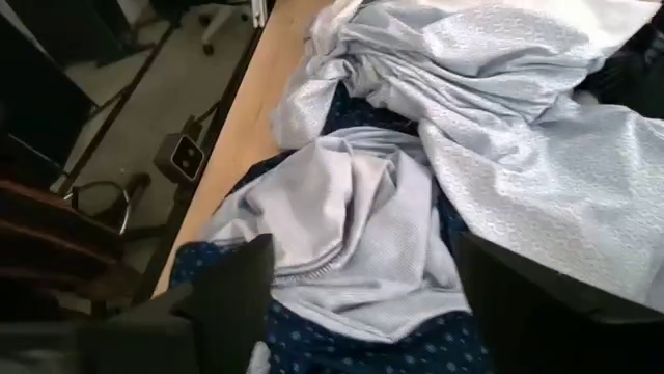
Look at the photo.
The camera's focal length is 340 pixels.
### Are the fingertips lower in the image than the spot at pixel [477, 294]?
no

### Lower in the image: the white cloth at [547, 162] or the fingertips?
the fingertips

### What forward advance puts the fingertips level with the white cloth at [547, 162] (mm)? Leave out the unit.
187

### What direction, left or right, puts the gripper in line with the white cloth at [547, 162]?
right

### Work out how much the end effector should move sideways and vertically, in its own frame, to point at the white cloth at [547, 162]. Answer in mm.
right 174 and down 27

